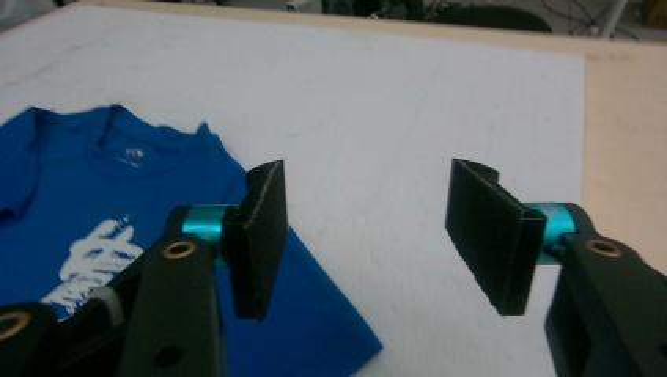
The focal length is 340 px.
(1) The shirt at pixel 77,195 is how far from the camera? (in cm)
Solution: I'd estimate 26.5 cm.
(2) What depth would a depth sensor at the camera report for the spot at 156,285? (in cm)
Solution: The camera is 6.1 cm from the spot at 156,285.
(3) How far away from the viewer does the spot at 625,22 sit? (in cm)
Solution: Maybe 162.3 cm.
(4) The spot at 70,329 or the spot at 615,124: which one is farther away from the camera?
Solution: The spot at 615,124 is farther.
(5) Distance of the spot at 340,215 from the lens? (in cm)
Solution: Somewhere near 22.6 cm.
